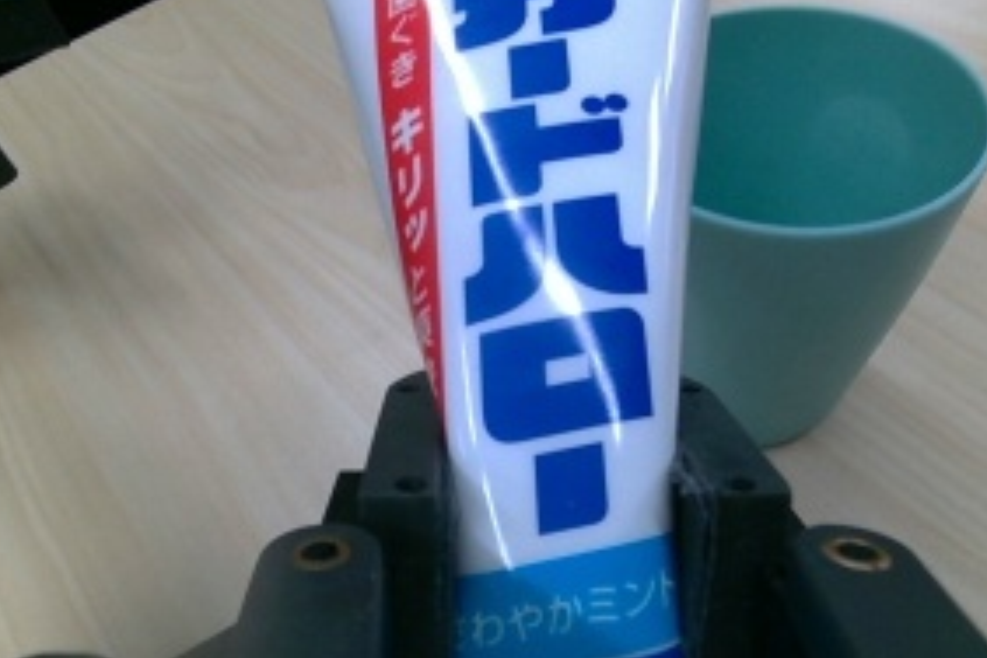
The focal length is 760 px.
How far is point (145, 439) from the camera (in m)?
0.273
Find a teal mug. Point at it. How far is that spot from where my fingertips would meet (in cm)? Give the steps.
Where the fingertips would meet: pixel (534, 443), depth ≈ 11.2 cm
Teal mug: pixel (848, 113), depth ≈ 20.7 cm
Forward = object depth - fingertip depth = 20.7 - 11.2 = 9.5 cm
Right of the fingertips ≈ 9.4 cm
Down from the fingertips ≈ -8.3 cm
Straight-line distance = √(forward² + right² + down²) = √(9.5² + 9.4² + (-8.3)²) = 15.7 cm
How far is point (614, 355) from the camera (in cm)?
8.4
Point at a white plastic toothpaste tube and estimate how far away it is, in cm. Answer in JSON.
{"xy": [523, 64], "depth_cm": 8.3}
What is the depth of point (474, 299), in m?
0.085
